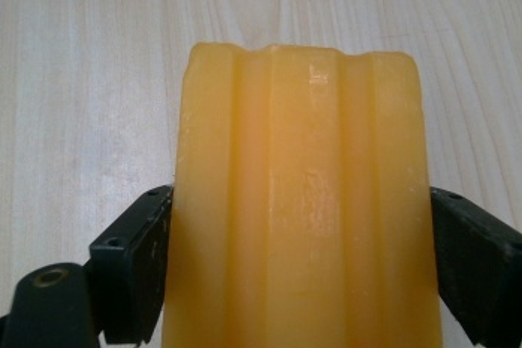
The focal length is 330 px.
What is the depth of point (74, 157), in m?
0.176
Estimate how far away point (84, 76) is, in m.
0.186
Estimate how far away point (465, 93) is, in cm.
19.1
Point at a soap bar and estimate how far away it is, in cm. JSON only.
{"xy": [302, 265], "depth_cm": 7.9}
